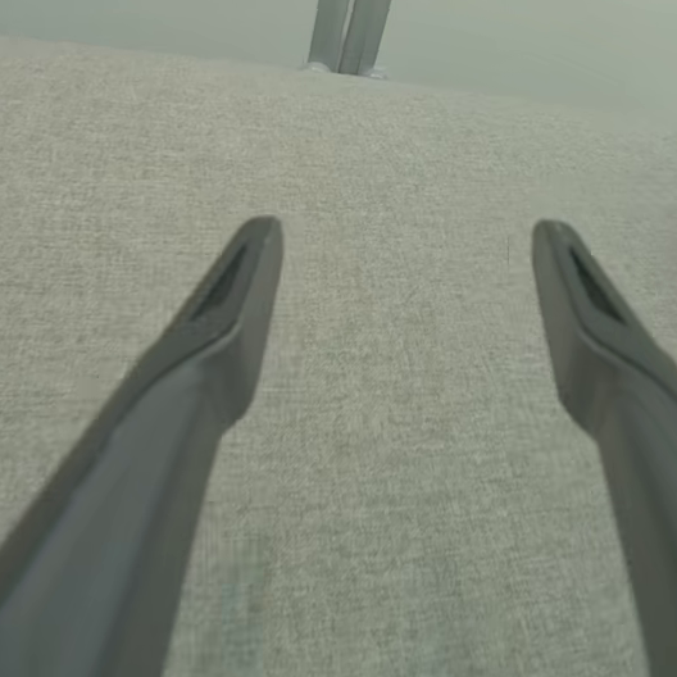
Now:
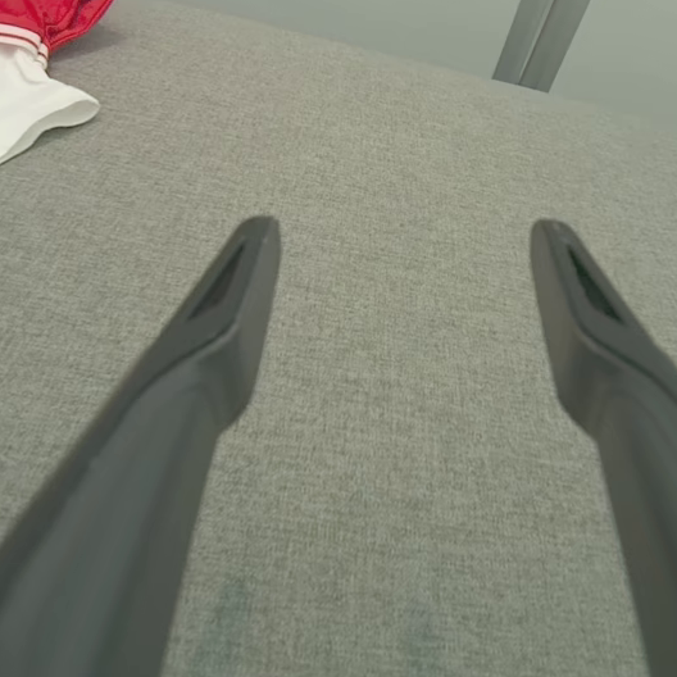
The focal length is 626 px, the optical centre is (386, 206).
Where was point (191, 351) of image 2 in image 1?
on the gripper
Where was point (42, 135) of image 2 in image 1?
out of view
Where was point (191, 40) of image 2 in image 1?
out of view
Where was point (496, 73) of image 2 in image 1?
[315, 46]
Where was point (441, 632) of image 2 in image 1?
out of view
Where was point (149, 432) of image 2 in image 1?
on the gripper
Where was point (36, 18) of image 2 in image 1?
out of view
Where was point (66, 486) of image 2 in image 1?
on the gripper
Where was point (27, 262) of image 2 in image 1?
out of view
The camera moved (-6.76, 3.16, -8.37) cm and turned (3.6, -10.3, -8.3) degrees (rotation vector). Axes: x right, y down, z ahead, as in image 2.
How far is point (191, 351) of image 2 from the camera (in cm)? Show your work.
In image 1: it moves with the camera, so can't triangulate
Estimated depth ≈ 7.7 cm
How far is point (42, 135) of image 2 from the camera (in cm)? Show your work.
In image 1: out of view, so can't triangulate
Estimated depth ≈ 26.8 cm
